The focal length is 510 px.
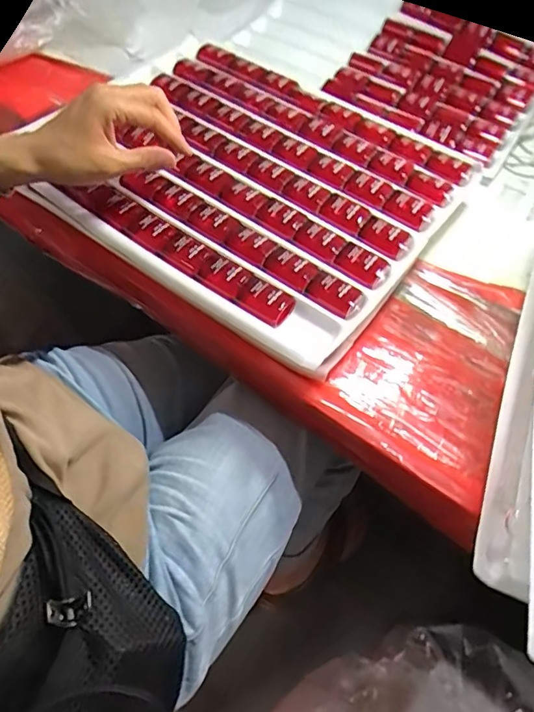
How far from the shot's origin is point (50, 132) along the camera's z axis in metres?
0.40

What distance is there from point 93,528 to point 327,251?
28.4cm

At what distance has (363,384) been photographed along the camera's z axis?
0.42 m

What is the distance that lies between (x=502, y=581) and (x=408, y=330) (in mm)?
213

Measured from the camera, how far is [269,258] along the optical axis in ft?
1.42

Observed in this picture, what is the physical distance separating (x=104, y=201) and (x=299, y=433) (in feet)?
0.91

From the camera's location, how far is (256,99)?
568 mm

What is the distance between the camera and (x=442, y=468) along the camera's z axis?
386 millimetres

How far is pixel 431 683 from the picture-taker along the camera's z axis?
0.55 metres

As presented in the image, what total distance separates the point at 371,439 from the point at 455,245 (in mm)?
376

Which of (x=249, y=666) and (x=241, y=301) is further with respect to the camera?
(x=249, y=666)

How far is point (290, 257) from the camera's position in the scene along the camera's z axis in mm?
437

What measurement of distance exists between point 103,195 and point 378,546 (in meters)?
0.66

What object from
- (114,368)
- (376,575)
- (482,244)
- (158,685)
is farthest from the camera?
(376,575)

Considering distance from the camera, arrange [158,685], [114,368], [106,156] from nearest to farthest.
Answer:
[158,685] < [106,156] < [114,368]

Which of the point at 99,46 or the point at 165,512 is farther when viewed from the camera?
the point at 99,46

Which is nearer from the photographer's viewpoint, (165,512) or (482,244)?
(165,512)

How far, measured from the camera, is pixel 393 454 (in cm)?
37.8

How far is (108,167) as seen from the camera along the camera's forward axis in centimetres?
40.1

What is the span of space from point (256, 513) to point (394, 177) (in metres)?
0.34

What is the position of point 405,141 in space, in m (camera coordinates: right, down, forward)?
(0.142, -0.220, 0.527)

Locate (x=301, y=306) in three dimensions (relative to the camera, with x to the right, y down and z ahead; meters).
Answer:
(0.028, -0.040, 0.414)

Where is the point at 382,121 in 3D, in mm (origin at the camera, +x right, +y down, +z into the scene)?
(123, -248, 543)
